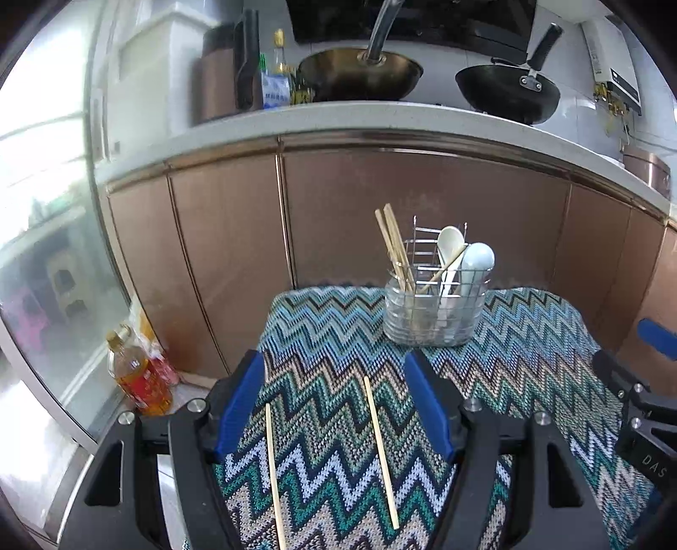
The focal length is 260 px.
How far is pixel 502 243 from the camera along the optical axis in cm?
42.6

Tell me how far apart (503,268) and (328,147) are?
0.410 m

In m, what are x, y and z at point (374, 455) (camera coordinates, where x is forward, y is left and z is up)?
(0.225, -0.041, -0.176)

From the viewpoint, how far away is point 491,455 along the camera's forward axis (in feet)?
0.163

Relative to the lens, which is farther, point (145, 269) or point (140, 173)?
point (145, 269)

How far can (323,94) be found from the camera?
0.548m

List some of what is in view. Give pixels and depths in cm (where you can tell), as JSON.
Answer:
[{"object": "oil bottle", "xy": [140, 376], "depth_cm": 60.4}, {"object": "wire utensil holder", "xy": [436, 308]}]

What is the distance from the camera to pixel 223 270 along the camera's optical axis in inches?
21.16

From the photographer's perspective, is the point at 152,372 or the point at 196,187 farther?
the point at 152,372

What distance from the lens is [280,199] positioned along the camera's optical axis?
1.447ft

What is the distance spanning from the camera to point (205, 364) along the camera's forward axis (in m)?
0.736

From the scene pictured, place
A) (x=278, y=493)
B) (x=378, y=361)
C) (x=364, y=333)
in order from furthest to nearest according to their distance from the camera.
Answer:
(x=364, y=333) > (x=378, y=361) > (x=278, y=493)

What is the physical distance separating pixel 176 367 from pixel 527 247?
1.109m

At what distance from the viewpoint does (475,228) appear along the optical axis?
421mm

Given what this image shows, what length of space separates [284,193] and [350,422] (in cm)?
37.4

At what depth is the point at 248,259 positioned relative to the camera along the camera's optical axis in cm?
51.4

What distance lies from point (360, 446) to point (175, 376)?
0.860 metres

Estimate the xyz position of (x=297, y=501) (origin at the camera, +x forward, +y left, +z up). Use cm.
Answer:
(18.2, 3.6, -20.7)
